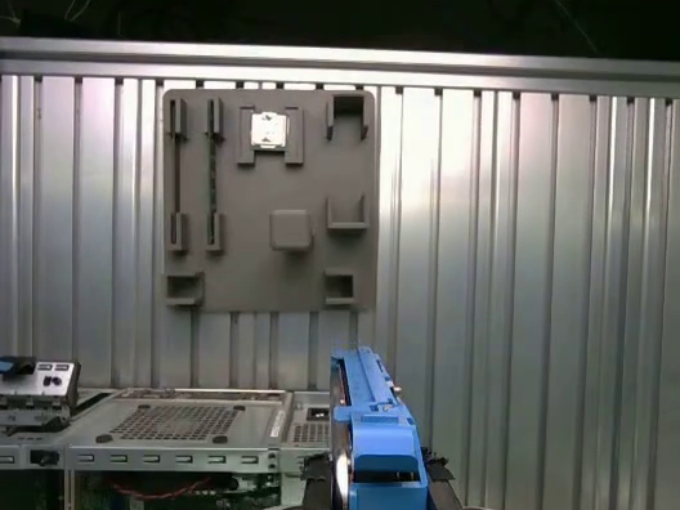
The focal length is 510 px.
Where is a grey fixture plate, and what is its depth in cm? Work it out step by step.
Position in the image: (269, 198)
Endpoints: (270, 90), (270, 311)
Span in the image = 311 - 90 = 221 px
Actual span: about 21.4 cm
Depth = focal length * actual span / span in the image = 510 * 21.4 / 221 = 49.4 cm
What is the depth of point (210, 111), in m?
0.469
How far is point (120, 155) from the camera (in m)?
0.497
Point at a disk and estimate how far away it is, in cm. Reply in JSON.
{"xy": [365, 405], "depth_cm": 16.9}
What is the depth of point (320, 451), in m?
0.343
